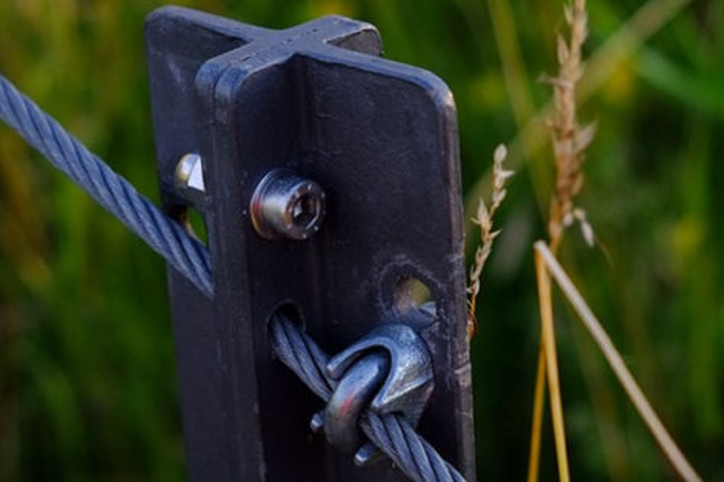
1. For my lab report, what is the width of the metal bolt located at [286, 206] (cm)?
1.2cm
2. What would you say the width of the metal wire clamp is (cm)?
2.3cm
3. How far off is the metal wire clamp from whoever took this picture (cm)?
37.5cm
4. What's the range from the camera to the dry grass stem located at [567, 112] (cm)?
48.8cm
